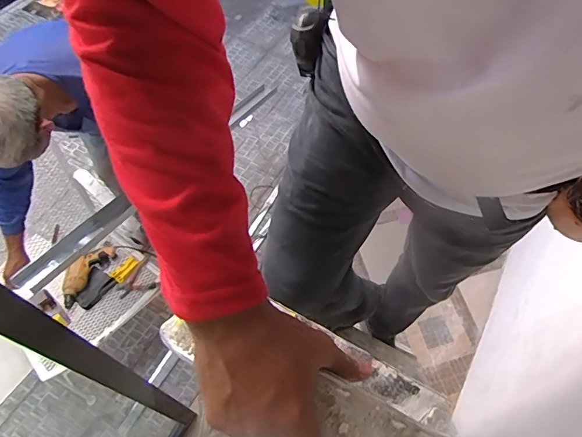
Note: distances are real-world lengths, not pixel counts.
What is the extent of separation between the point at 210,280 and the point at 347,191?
31.7 cm

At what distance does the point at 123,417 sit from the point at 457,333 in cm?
154.4

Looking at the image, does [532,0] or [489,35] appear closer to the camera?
[532,0]

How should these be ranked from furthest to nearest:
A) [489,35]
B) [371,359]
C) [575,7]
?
1. [371,359]
2. [489,35]
3. [575,7]

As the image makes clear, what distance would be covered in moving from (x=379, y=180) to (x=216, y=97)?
320 millimetres

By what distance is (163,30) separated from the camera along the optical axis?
0.270 m

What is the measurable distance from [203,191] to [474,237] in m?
0.462

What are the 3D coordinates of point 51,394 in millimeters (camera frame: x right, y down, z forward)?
(-1001, 741, 1879)

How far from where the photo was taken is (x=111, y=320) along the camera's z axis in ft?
5.508

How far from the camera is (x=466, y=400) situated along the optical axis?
5.682 feet

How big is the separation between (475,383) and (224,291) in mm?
1765

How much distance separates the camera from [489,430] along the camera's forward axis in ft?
4.224

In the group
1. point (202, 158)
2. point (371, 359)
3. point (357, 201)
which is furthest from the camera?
point (357, 201)

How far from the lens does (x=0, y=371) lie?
6.404 ft

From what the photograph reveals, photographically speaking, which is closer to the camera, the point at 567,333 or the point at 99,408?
the point at 567,333

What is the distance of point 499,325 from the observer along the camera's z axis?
179.4cm

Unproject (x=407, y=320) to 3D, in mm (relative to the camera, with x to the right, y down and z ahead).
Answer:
(297, 259, 1070)

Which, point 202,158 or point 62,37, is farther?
point 62,37

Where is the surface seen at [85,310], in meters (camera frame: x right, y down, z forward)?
(-0.798, 0.362, 1.739)

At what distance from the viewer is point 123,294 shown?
5.729 ft

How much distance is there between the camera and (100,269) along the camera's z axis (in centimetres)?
182.6

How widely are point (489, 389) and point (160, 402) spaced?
1264mm

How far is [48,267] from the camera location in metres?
1.355
